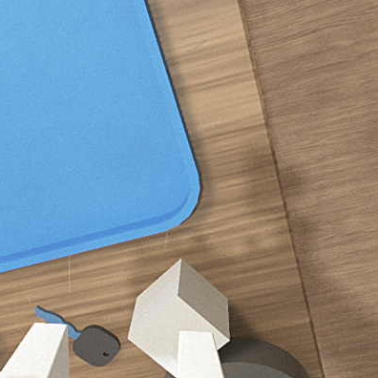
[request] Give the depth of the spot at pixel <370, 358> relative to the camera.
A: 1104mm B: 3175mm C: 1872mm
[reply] A
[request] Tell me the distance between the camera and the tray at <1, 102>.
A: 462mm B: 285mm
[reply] B
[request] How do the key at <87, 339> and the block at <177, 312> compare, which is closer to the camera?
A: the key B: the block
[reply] B
